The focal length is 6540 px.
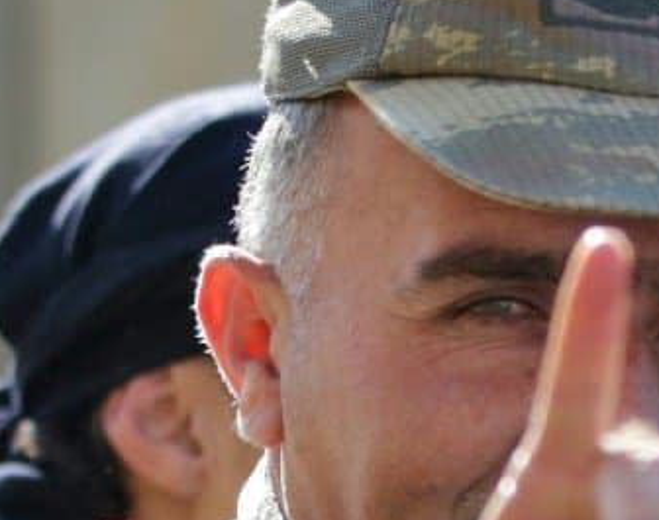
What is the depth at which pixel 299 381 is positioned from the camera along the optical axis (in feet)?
14.6

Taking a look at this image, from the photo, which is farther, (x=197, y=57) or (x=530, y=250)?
(x=197, y=57)

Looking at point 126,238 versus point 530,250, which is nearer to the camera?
point 530,250

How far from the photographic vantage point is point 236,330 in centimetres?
465

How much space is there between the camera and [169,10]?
1636cm

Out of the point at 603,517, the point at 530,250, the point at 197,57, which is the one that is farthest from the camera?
the point at 197,57

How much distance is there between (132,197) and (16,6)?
34.0 feet

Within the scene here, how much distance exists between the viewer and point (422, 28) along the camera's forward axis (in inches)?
169

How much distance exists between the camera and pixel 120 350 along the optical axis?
596cm

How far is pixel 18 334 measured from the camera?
607cm

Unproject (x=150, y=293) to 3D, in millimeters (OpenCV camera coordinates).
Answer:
(-162, 30, 5893)

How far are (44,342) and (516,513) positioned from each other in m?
2.84

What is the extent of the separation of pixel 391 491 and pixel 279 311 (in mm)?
322

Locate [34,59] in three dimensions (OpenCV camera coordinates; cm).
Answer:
(-74, -50, 1633)

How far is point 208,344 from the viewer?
15.4 feet

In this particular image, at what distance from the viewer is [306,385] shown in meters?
4.42

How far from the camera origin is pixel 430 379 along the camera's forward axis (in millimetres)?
4241

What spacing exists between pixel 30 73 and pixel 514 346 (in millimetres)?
12138

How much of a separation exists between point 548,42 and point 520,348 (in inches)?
7.8

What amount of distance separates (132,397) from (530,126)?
71.5 inches

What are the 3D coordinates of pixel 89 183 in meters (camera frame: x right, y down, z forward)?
(-0.22, -0.07, 6.01)

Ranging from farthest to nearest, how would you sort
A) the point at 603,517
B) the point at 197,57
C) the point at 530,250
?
1. the point at 197,57
2. the point at 530,250
3. the point at 603,517

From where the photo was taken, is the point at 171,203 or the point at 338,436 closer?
the point at 338,436
